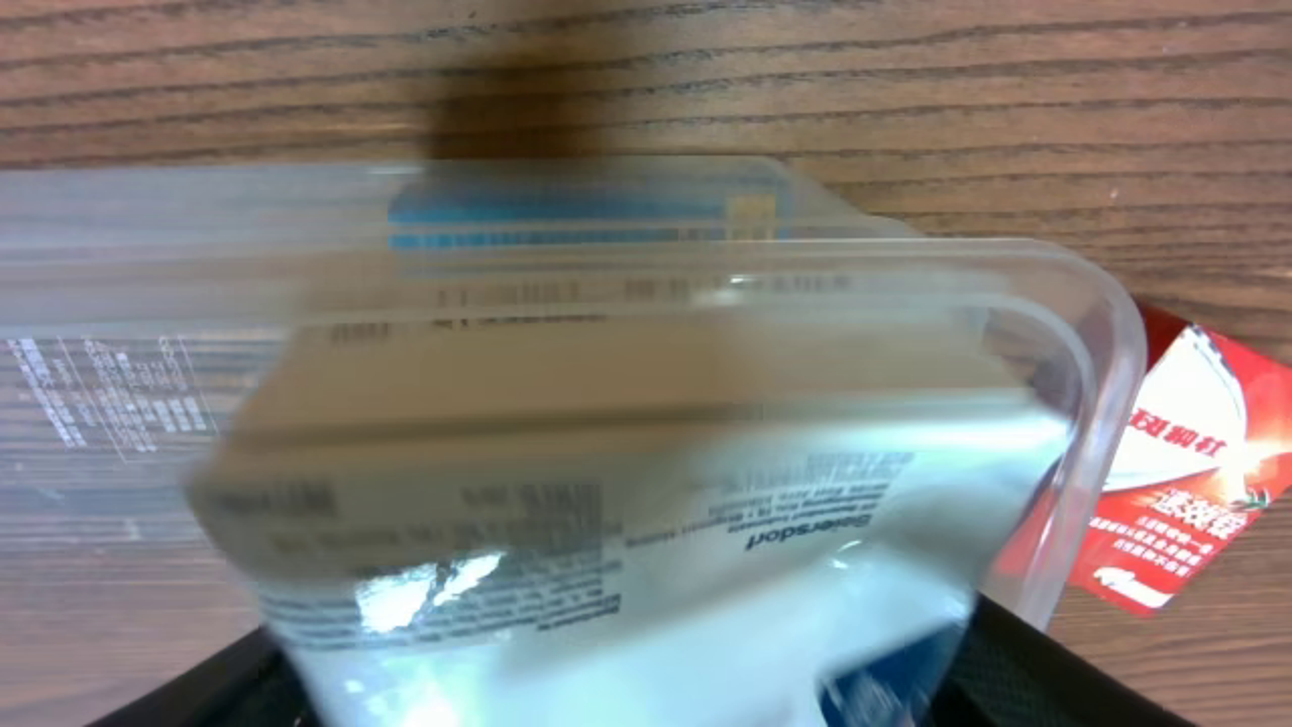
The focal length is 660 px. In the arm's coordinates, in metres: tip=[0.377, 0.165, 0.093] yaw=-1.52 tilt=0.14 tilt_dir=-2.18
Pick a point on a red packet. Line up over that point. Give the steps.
Red packet: at (1200, 473)
Where the gripper would land: (602, 307)
Error right in the image ≈ 0.167 m
Error up in the image ≈ -0.042 m
Image right, in the arm's axes = (cos(yaw), sin(yaw)) = (cos(-1.52), sin(-1.52)) = (0.051, -0.999)
Image up, in the arm's axes = (-sin(yaw), cos(yaw)) = (0.999, 0.051)
Move = error right * image right + error up * image up = 0.167 * (0.051, -0.999) + (-0.042) * (0.999, 0.051) = (-0.033, -0.169) m
Goal = tip + move = (0.377, 0.165) + (-0.033, -0.169) = (0.344, -0.004) m
Distance to move = sqrt((-0.033)^2 + (-0.169)^2) = 0.172 m
Lined up before the move (within 0.02 m)? 0.172 >= 0.02, so no
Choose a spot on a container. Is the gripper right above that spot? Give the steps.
Container: at (176, 269)
Where the gripper would land: (602, 307)
Error right in the image ≈ -0.108 m
Error up in the image ≈ 0.016 m
Image right, in the arm's axes = (cos(yaw), sin(yaw)) = (cos(-1.52), sin(-1.52)) = (0.051, -0.999)
Image up, in the arm's axes = (-sin(yaw), cos(yaw)) = (0.999, 0.051)
Move = error right * image right + error up * image up = -0.108 * (0.051, -0.999) + 0.016 * (0.999, 0.051) = (0.010, 0.109) m
Goal = tip + move = (0.377, 0.165) + (0.010, 0.109) = (0.387, 0.274) m
Distance to move = sqrt(0.010^2 + 0.109^2) = 0.109 m
Lined up (within 0.02 m)? 0.109 >= 0.02, so no
